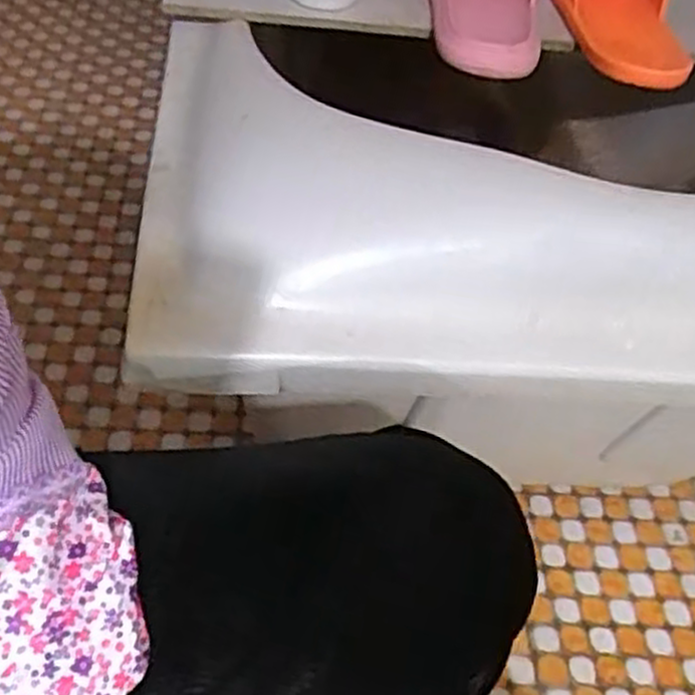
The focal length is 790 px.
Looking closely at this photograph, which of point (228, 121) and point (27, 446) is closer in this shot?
point (27, 446)

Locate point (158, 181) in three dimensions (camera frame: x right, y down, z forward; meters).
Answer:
(-0.141, -0.124, 0.570)

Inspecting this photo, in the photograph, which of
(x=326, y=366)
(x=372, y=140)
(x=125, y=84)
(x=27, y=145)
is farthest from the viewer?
(x=372, y=140)

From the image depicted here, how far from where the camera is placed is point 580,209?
0.523m

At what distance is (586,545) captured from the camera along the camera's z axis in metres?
0.950

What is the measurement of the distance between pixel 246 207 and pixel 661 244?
27.4cm

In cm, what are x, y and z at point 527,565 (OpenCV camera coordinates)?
(8.7, 10.6, 40.7)

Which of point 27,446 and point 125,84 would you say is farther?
point 125,84

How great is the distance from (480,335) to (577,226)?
96 mm

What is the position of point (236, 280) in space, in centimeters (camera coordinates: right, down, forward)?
(-7.2, -4.3, 50.4)

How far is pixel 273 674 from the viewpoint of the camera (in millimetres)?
382

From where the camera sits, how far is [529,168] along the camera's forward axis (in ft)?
1.737

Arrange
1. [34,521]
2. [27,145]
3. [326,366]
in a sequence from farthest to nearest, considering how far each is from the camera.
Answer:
[326,366]
[27,145]
[34,521]

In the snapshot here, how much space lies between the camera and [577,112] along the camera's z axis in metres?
1.086

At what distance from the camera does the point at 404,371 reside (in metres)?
0.507

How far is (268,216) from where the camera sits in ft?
1.757

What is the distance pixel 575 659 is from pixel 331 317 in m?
0.551

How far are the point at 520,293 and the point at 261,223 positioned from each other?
17.6 cm

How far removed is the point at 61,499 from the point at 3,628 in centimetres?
5.2

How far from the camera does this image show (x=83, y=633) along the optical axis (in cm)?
33.2

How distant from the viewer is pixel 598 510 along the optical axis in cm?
98.1

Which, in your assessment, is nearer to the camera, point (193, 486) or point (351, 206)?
point (193, 486)

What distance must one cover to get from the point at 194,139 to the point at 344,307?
19.8 cm
